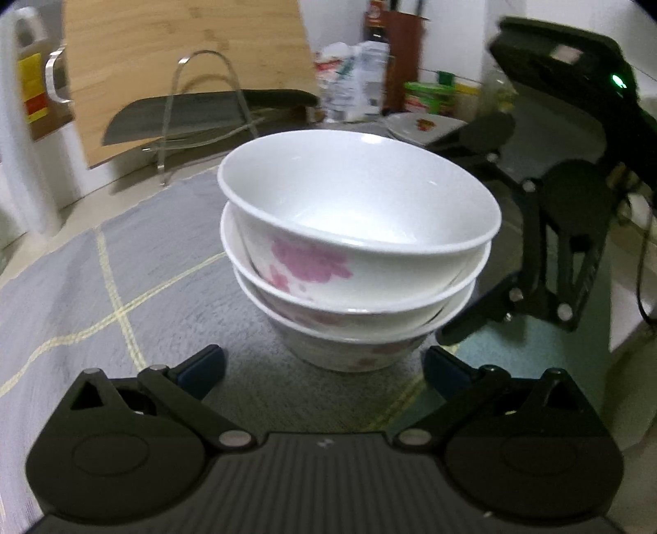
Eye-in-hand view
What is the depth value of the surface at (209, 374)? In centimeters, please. The surface at (209, 374) sits about 12.5 centimeters away.
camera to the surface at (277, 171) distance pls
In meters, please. That's 0.138 meters.
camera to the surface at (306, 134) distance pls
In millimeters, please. Somewhere near 142 millimeters.
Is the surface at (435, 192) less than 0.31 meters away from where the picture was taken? yep
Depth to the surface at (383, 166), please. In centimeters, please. The surface at (383, 166) sits about 15.0 centimeters away.
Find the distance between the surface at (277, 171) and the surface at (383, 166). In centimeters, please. ~5.4 centimeters
